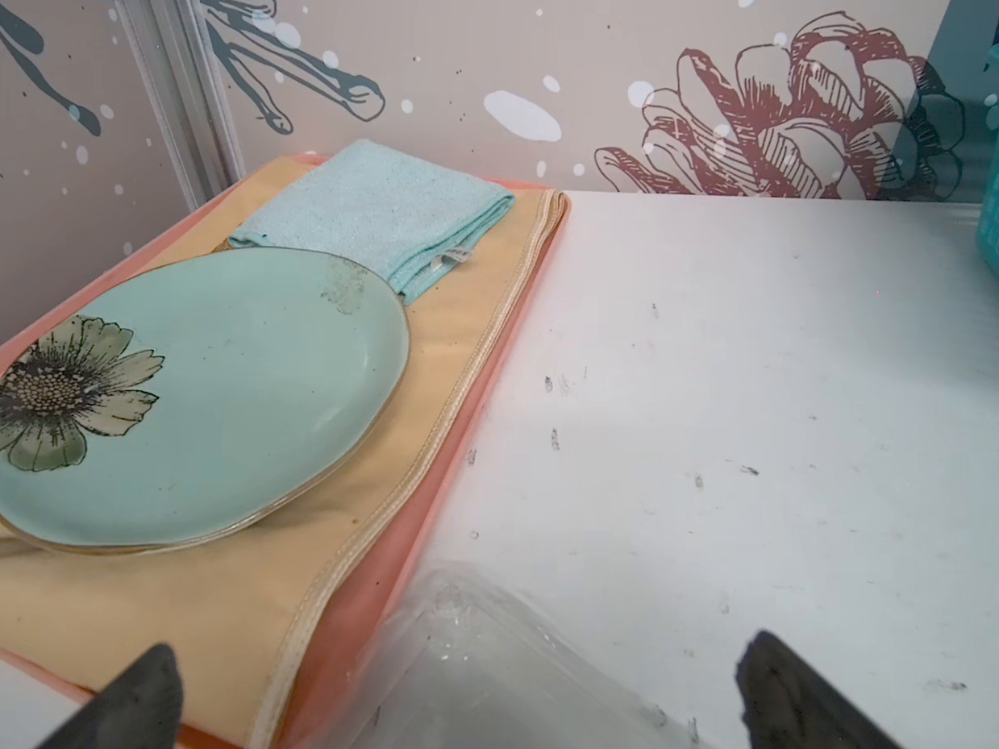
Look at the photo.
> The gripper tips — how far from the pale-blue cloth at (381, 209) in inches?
Approx. 12.9 inches.
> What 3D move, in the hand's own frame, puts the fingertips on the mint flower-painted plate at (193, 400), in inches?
Left: 4.9 inches, then down: 1.8 inches, then forward: 6.3 inches.
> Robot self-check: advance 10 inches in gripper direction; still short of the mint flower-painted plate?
No.
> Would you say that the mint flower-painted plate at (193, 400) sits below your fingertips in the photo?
No.
